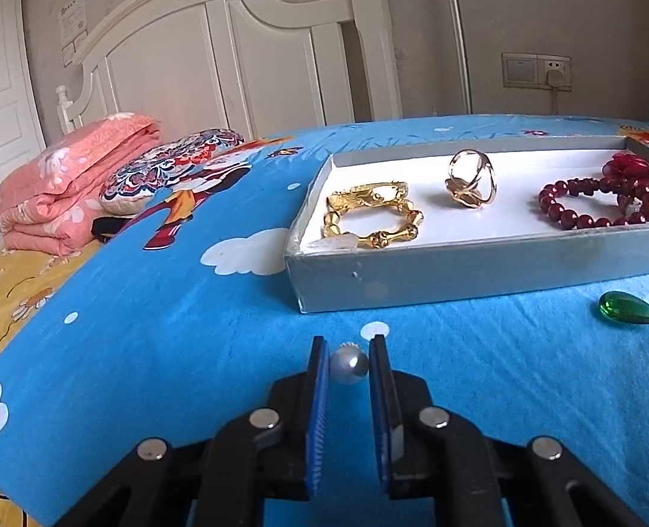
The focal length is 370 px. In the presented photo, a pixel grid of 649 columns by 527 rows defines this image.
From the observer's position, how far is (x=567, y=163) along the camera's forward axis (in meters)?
0.27

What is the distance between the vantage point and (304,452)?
7.1 cm

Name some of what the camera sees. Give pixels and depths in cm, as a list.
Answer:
- patterned pillow (172, 161): 69.5 cm
- folded pink quilt (71, 176): 83.0 cm
- white headboard (232, 57): 92.2 cm
- white pearl (349, 364): 12.2 cm
- grey tray (470, 272): 15.4 cm

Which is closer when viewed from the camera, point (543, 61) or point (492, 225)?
point (492, 225)

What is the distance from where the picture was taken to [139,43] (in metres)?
1.00

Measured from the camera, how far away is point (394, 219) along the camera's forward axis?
0.24 metres

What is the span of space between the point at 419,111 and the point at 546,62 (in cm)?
35.9

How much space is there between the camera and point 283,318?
180mm

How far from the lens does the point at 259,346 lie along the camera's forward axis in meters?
0.17

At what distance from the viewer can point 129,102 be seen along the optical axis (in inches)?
45.38

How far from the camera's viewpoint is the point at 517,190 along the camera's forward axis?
0.815ft

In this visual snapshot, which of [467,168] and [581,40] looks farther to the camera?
[581,40]

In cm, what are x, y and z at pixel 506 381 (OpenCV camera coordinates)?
(6.7, 4.4, 12.0)

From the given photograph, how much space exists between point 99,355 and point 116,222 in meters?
0.66

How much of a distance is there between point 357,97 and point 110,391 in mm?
889

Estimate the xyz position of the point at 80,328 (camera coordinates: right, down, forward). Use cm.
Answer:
(-16.5, 4.4, 20.6)

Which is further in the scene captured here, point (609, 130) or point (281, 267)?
point (609, 130)

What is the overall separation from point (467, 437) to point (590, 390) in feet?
0.25
